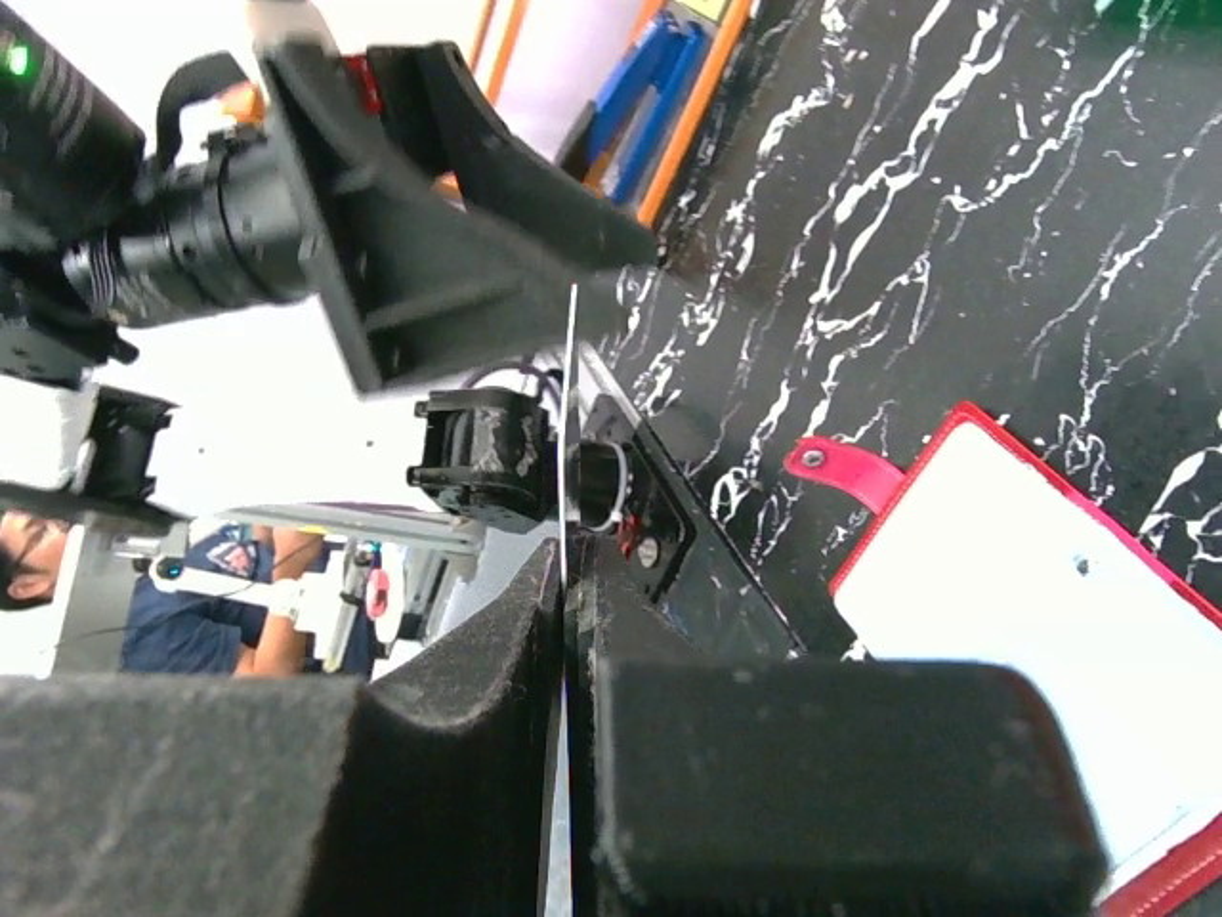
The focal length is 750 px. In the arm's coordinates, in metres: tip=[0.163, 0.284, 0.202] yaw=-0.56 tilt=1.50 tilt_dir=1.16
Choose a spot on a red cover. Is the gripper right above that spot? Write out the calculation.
Red cover: at (1190, 868)
Going straight down, the gripper lands at: (1118, 653)
Error right in the image ≈ -0.003 m
Error up in the image ≈ -0.056 m
Image right, in the arm's axes = (cos(yaw), sin(yaw)) = (cos(-0.56), sin(-0.56)) = (0.847, -0.531)
Image up, in the arm's axes = (-sin(yaw), cos(yaw)) = (0.531, 0.847)
Move = error right × image right + error up × image up = -0.003 × (0.847, -0.531) + (-0.056) × (0.531, 0.847) = (-0.032, -0.046) m
Goal = tip + move = (0.163, 0.284) + (-0.032, -0.046) = (0.131, 0.238) m
Length of the move = √((-0.032)² + (-0.046)²) = 0.056 m
Lined up (within 0.02 m)? 0.056 ≥ 0.02, so no
